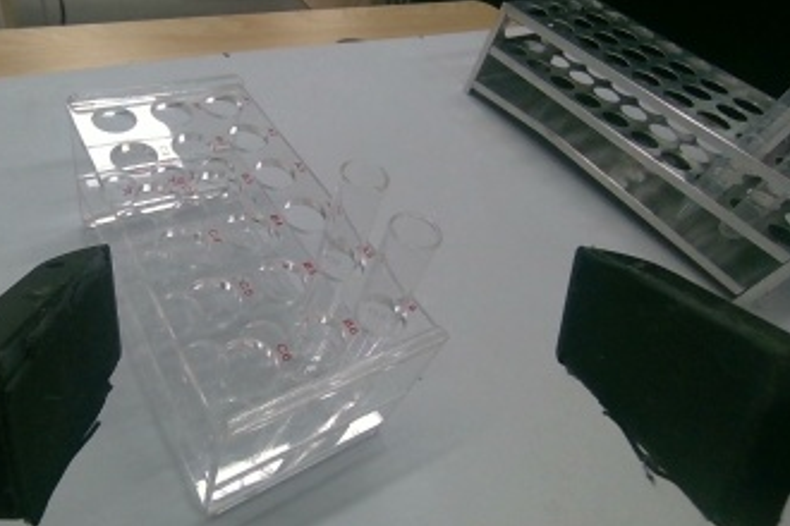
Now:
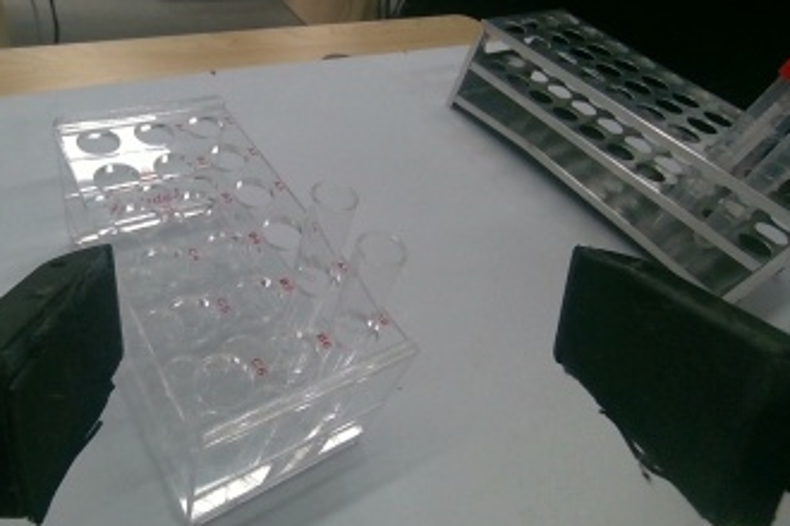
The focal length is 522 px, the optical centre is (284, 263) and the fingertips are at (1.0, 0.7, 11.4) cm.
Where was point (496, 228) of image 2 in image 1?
[516, 216]
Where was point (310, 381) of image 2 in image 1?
[335, 368]
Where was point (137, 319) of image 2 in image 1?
[156, 301]
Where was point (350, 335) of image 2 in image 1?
[377, 321]
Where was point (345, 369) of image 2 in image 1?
[371, 356]
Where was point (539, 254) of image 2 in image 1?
[559, 243]
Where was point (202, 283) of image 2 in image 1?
[222, 266]
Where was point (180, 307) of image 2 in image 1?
[200, 290]
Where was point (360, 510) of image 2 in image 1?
[380, 501]
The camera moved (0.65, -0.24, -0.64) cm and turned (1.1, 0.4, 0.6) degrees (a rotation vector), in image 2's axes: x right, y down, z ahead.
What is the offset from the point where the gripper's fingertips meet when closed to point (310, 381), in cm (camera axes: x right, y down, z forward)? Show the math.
Same point in image 1: (335, 368)
Lens distortion: small
With the camera's turn undone = (335, 368) rotated by (-1.1, -0.4, -0.6) degrees = (333, 378)
Shift in x = 333 - 310 = 23 px
Pixels from centre = 333 - 284 = 49 px
Depth = (focal length * move right - pixels from centre * move ahead) / shift = (522 * 0.65 - 49 * (-0.64)) / 23 = (339.3 - (-31.36)) / 23 = 370.66 / 23 = 16.1 cm
Right of the camera = (x - centre x) * depth / focal length = (310 - 284) * 16.1 / 522 = 0.8 cm
Down from the camera = (y - centre y) * depth / focal length = (381 - 263) * 16.1 / 522 = 3.6 cm
From the fingertips = (right, down, depth) - fingertips = (0.8, 3.6, 16.1) - (1.0, 0.7, 11.4) = (-0.2, 2.9, 4.7) cm
Between the fingers? no
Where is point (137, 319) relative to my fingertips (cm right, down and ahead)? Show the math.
Same point in image 1: (156, 301)
Lens distortion: small
With the camera's turn undone = (156, 301) rotated by (-1.1, -0.4, -0.6) degrees = (152, 313)
Shift in x = 152 - 137 = 15 px
Pixels from centre = 152 - 284 = -132 px
Depth = (focal length * move right - pixels from centre * move ahead) / shift = (522 * 0.65 - (-132) * (-0.64)) / 15 = (339.3 - 84.48) / 15 = 254.82 / 15 = 17.0 cm
Right of the camera = (x - centre x) * depth / focal length = (137 - 284) * 17.0 / 522 = -4.8 cm
Down from the camera = (y - centre y) * depth / focal length = (319 - 263) * 17.0 / 522 = 1.8 cm
From the fingertips = (right, down, depth) - fingertips = (-4.8, 1.8, 17.0) - (1.0, 0.7, 11.4) = (-5.8, 1.1, 5.6) cm
Between the fingers? no
